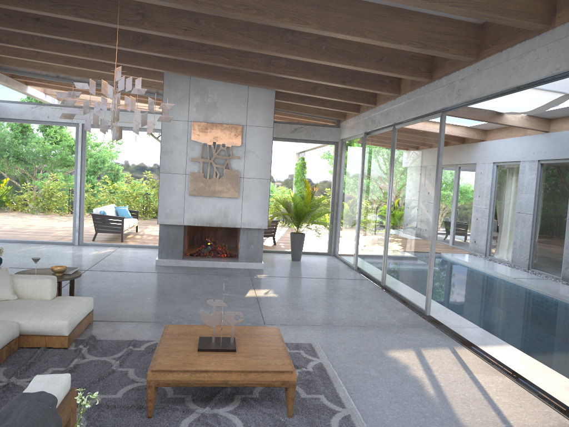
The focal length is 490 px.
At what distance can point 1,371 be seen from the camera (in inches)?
159

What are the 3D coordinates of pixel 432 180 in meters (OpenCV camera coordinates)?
(2.02, -0.44, 6.71)

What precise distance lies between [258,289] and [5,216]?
6.56 meters

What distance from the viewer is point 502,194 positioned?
12416 millimetres

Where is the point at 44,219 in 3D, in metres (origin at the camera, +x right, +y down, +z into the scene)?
(-5.28, 0.14, 10.86)

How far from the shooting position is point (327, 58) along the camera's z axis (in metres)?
6.29

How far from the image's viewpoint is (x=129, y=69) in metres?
9.26

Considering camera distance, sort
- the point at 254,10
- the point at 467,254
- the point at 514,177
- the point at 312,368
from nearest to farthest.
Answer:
the point at 312,368 < the point at 254,10 < the point at 514,177 < the point at 467,254

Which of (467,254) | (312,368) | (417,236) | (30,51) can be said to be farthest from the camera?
(467,254)

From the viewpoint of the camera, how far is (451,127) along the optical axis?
13.2 meters

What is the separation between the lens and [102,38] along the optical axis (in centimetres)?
703

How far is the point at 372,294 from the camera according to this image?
7.74 m

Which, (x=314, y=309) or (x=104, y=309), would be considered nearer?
(x=104, y=309)

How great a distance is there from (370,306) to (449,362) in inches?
83.4

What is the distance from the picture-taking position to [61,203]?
1088 centimetres

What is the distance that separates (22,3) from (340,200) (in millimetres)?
7409

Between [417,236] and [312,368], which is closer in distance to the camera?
[312,368]

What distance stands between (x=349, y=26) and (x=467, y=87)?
1.56 meters

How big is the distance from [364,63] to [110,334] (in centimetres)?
445

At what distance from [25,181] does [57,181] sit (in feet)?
2.06

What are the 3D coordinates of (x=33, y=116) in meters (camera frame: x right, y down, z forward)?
(-5.41, -2.09, 10.61)

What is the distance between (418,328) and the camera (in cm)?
609

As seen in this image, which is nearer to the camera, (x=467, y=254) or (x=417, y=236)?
(x=417, y=236)
